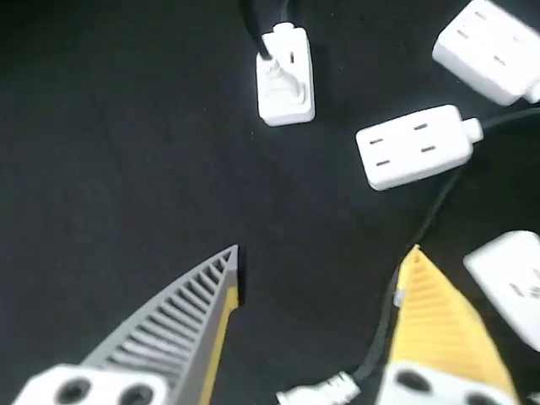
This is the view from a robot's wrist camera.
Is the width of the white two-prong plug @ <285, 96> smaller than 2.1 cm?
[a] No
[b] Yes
a
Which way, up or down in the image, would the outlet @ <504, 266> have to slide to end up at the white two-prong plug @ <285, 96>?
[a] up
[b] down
a
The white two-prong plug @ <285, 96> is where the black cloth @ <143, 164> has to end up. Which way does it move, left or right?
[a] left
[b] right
b
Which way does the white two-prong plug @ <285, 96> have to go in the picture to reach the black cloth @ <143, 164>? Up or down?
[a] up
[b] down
b
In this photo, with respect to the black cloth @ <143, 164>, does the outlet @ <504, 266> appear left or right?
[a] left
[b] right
b
